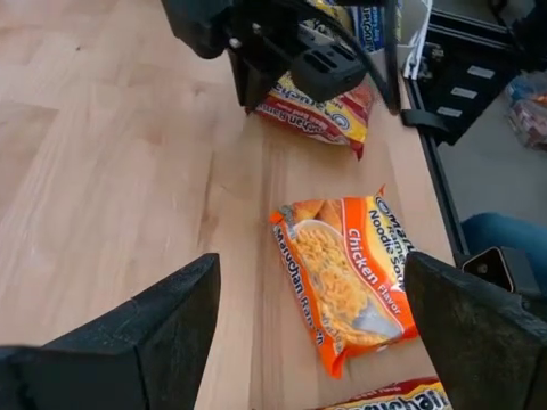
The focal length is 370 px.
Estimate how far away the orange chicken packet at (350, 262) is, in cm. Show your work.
Actual span ~ 11.5 cm
Opposite edges: (327, 200), (382, 346)
Span in pixels = sqrt((382 - 327)**2 + (346 - 200)**2) = 156 px
Distance = focal length * actual span / span in pixels = 370 * 11.5 / 156 = 27.3 cm
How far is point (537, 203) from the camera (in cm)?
168.5
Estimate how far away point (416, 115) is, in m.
0.44
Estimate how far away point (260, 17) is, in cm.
25.5
